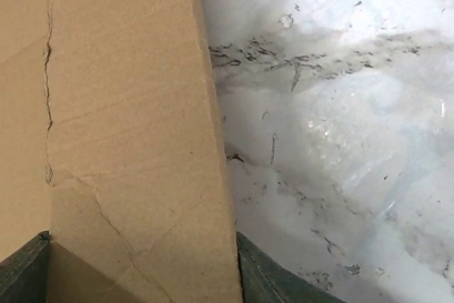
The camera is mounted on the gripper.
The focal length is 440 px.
<question>gripper to the cardboard at (52, 107): go left or go right?</question>
<answer>left</answer>
<question>How far past the fingertips, in the pointing direction, is the cardboard at (52, 107)? (Unit: mm)</question>
<answer>40 mm</answer>
